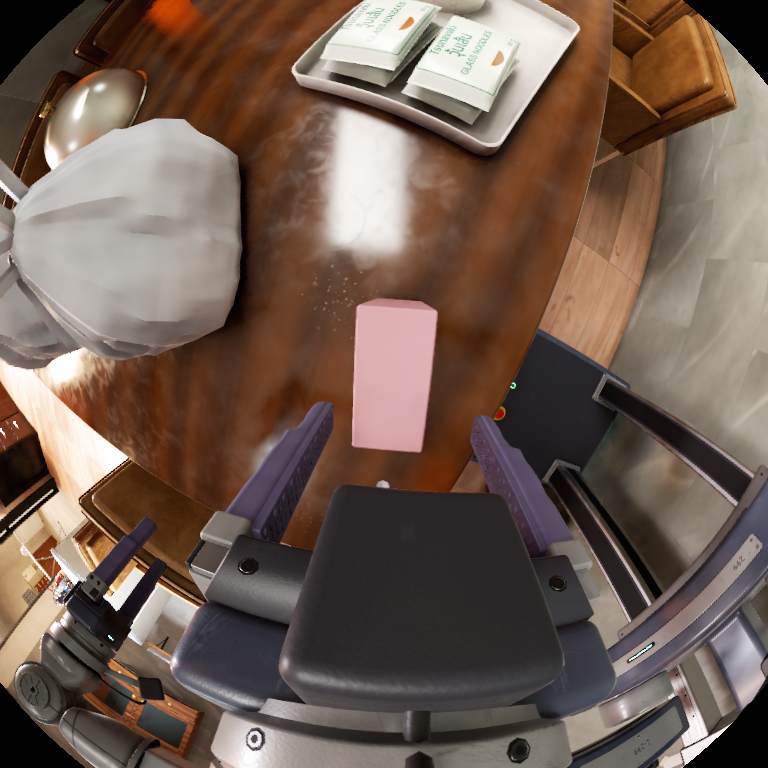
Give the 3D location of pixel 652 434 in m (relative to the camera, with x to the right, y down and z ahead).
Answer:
(0.705, 0.133, 0.533)

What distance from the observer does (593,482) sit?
2.993 ft

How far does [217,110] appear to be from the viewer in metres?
0.22

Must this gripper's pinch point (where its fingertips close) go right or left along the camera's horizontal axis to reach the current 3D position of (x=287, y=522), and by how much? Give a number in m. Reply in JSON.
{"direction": "left", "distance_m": 0.046}

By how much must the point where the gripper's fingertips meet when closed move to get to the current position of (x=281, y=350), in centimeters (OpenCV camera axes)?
(-12.9, -6.1, 15.6)

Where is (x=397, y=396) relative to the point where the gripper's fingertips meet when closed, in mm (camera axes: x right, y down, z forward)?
(-3, -14, 16)

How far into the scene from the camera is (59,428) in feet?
4.75

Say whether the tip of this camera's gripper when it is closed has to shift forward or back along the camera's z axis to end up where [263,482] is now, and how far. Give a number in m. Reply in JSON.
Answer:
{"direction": "back", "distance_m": 0.076}

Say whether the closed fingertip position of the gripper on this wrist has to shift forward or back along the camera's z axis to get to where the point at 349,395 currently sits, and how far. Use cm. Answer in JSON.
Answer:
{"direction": "forward", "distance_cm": 16.8}

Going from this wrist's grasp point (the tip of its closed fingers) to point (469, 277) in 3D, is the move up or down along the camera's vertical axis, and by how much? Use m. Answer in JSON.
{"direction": "up", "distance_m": 0.134}

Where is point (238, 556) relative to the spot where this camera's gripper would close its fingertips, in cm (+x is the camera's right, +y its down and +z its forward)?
(-4.3, 1.5, -11.6)

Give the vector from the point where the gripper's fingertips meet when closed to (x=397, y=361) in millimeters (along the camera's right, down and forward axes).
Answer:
(-3, -36, 9)

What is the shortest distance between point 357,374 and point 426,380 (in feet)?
0.14

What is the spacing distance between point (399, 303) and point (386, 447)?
4.11 inches

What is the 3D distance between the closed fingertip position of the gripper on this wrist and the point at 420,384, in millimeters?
28

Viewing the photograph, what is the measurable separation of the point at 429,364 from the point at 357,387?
0.153 ft

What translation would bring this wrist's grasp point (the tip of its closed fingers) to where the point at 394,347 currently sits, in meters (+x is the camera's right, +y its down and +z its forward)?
(-0.005, -0.044, 0.006)

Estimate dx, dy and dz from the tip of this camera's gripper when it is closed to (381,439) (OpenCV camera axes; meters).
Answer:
(-0.013, 0.015, 0.026)

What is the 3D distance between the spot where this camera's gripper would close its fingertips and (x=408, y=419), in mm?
21

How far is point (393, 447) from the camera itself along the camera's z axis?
0.637 feet
